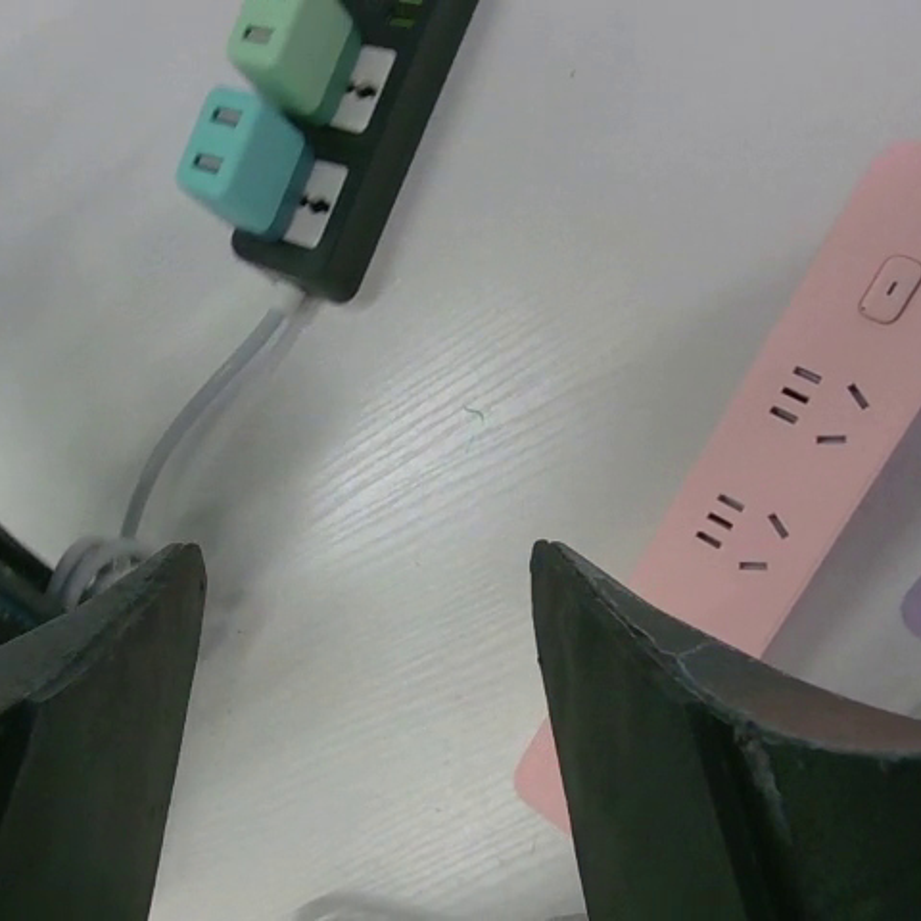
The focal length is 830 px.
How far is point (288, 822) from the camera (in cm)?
33.6
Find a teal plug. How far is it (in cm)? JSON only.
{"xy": [248, 158], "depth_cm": 29.9}
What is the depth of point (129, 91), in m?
0.417
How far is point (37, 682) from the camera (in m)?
0.085
